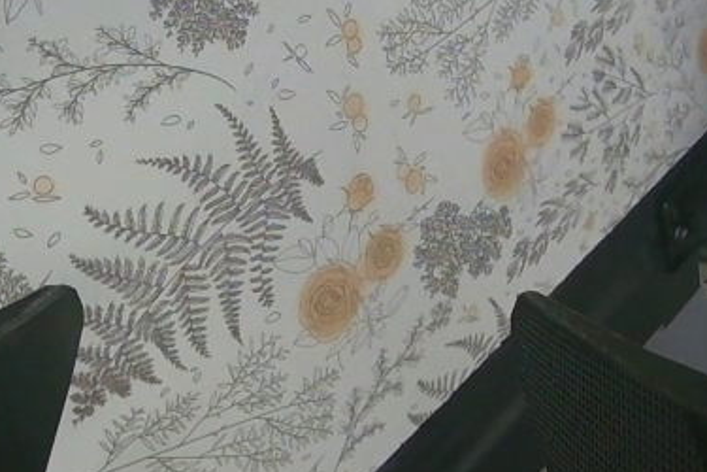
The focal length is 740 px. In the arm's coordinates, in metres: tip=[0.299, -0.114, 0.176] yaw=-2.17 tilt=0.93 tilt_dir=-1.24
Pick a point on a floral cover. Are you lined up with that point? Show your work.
Floral cover: at (200, 40)
Going straight down, the gripper lands at: (24, 202)
Error right in the image ≈ 0.075 m
Error up in the image ≈ 0.061 m
Image right, in the arm's axes = (cos(yaw), sin(yaw)) = (cos(-2.17), sin(-2.17)) = (-0.564, -0.826)
Image up, in the arm's axes = (-sin(yaw), cos(yaw)) = (0.826, -0.564)
Move = error right × image right + error up × image up = 0.075 × (-0.564, -0.826) + 0.061 × (0.826, -0.564) = (0.008, -0.096) m
New position = tip + move = (0.299, -0.114) + (0.008, -0.096) = (0.307, -0.210) m
Length of the move = √(0.008² + (-0.096)²) = 0.096 m
Lined up (within 0.02 m)? 0.096 ≥ 0.02, so no
